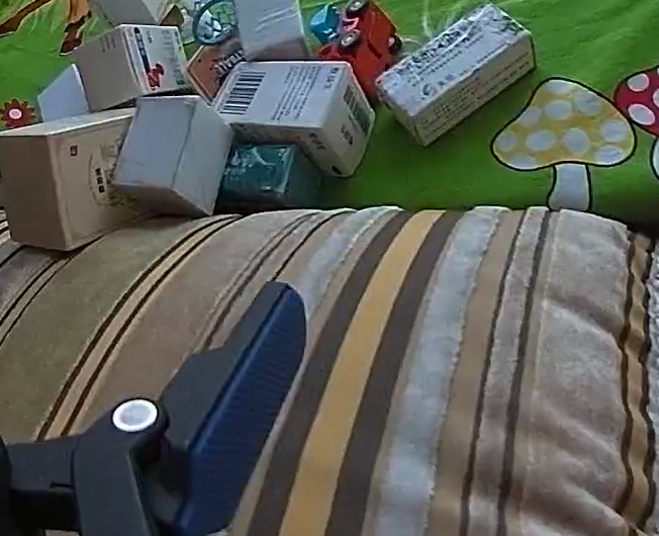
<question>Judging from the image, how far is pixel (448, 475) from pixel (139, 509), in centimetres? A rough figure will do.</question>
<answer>9</answer>
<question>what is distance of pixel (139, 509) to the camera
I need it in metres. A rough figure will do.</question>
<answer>0.07</answer>
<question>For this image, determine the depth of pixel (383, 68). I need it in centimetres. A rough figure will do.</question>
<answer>31</answer>
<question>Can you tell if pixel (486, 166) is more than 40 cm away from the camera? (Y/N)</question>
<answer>N.</answer>
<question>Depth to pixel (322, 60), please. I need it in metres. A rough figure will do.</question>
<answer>0.30</answer>
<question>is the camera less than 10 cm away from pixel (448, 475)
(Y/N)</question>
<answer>N.</answer>
